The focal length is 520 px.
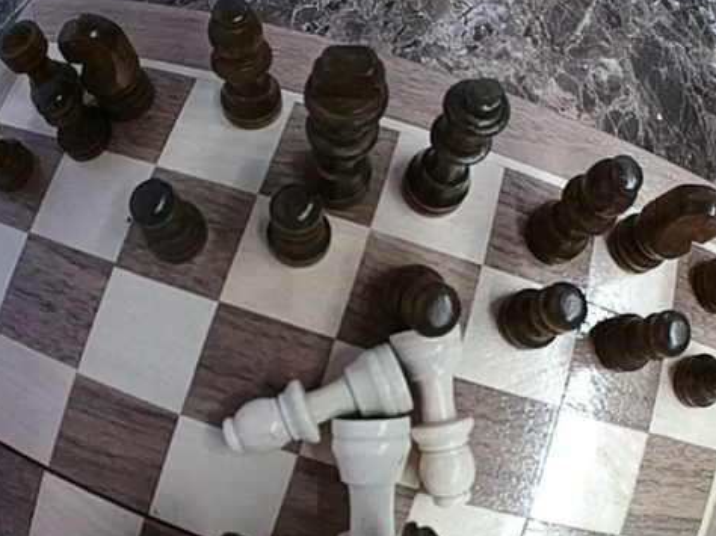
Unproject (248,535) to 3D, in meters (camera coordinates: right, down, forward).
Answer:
(-0.026, 0.065, 0.113)

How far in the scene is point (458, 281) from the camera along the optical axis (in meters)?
0.131

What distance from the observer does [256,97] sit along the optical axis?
12.6 centimetres

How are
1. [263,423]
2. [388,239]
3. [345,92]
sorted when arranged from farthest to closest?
[388,239]
[263,423]
[345,92]

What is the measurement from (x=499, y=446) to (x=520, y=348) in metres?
0.025

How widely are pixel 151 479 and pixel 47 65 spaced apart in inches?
4.51

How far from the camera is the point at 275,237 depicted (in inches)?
4.70

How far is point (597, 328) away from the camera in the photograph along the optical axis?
13.1 centimetres

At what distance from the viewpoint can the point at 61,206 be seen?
12.9 centimetres

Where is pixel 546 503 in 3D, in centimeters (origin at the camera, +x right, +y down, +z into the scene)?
(5.0, 6.0, 11.9)

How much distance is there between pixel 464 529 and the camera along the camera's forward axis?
0.117m

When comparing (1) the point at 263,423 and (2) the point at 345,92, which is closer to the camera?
(2) the point at 345,92

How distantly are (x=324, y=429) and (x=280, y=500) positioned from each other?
0.068 feet

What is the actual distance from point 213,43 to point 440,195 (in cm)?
6.4

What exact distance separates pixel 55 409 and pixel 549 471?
130 mm

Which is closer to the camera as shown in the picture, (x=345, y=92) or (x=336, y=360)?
(x=345, y=92)

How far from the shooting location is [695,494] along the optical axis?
12.2 centimetres

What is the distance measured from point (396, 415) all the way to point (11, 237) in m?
0.116

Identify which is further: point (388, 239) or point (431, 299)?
point (388, 239)

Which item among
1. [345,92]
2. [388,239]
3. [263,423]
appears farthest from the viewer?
[388,239]

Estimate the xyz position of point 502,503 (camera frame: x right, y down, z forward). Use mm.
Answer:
(37, 59, 119)

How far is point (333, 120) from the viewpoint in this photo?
92 millimetres

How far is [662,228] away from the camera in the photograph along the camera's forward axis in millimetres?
112
